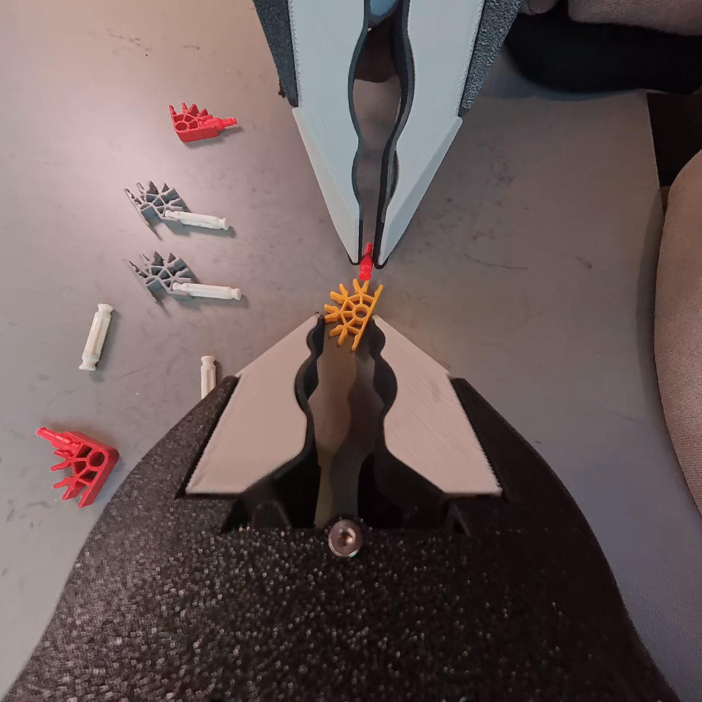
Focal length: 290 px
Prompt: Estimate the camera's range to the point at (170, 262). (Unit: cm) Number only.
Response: 15.4

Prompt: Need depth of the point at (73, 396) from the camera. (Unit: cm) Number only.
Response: 14.1

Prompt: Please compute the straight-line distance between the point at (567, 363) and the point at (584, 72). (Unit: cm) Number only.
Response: 19.6

